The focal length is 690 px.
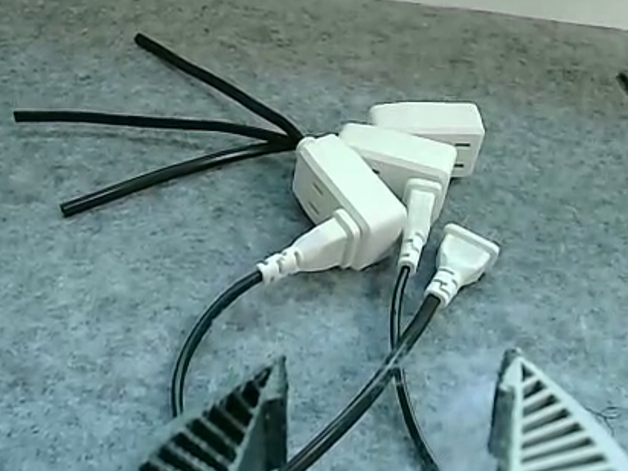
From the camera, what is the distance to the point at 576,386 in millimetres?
236

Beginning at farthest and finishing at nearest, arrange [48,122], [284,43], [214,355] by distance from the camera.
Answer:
[284,43]
[48,122]
[214,355]

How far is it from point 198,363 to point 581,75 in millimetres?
289

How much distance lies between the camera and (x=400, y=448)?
8.22 inches

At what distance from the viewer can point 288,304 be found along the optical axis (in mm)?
243

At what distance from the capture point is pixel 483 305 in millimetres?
256

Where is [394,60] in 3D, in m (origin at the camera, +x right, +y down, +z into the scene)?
(0.043, -0.094, 0.377)

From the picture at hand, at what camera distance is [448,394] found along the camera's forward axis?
226mm

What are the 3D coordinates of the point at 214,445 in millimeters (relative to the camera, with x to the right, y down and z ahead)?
(-15, 32, 104)

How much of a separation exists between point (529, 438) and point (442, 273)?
15.2 cm

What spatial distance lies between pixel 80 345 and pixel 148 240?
0.169 feet

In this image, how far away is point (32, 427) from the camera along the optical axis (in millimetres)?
197

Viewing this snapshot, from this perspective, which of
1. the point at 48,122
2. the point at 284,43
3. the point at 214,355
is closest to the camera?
the point at 214,355

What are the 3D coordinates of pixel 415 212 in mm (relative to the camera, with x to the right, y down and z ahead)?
(38, -9, 258)

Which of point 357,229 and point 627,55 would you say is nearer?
point 357,229

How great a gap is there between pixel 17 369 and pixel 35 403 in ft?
0.045

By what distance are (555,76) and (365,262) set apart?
0.203m

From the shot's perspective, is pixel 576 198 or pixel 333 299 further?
pixel 576 198

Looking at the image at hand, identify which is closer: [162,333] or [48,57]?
[162,333]

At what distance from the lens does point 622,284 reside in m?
0.276

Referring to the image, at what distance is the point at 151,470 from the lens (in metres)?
0.097

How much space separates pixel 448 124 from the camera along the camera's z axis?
0.946 ft

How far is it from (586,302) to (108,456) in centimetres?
18.3
